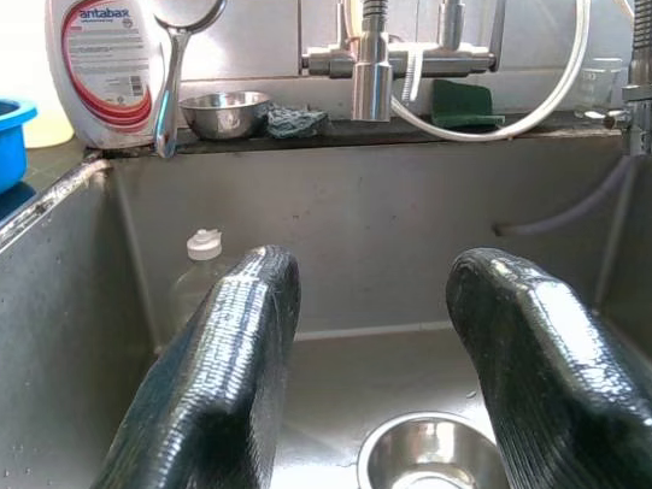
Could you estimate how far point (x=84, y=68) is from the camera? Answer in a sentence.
From the viewpoint of this photo, point (x=84, y=68) is 406 mm away.

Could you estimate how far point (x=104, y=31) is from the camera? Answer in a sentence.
From the viewpoint of this photo, point (x=104, y=31) is 400 mm away.

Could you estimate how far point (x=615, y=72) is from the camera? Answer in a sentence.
From the viewpoint of this photo, point (x=615, y=72) is 471 mm away.

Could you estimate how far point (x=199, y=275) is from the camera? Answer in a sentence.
From the viewpoint of this photo, point (x=199, y=275) is 426 mm away.

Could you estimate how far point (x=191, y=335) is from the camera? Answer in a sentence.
From the viewpoint of this photo, point (x=191, y=335) is 65 mm away.

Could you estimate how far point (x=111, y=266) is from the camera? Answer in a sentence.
From the viewpoint of this photo, point (x=111, y=266) is 429 mm away.

